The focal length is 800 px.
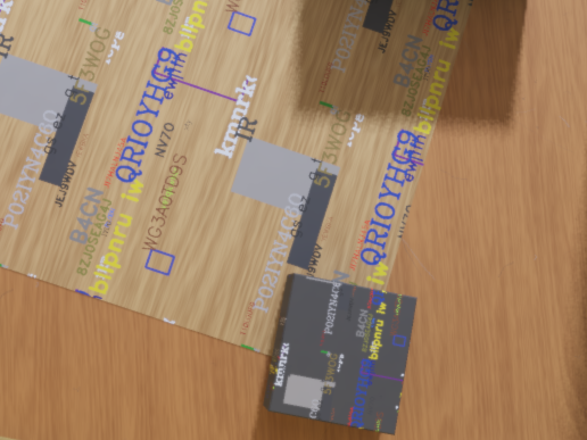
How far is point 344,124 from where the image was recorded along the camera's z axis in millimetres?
515

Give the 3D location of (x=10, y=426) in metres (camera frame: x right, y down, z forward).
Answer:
(-0.169, 0.124, 0.466)

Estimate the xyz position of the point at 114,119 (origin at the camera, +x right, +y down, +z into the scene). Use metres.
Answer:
(-0.113, -0.063, 0.494)

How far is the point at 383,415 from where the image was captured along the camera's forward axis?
18.47 inches

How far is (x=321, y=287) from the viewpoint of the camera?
1.547ft

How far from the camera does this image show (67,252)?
48.1 centimetres

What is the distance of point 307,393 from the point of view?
1.522 feet

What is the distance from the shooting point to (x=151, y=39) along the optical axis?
0.503 meters

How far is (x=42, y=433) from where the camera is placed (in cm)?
46.9

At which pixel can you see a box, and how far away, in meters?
(340, 354), 0.469 meters

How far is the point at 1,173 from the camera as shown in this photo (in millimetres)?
480

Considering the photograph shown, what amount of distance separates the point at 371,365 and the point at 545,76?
22.7 cm
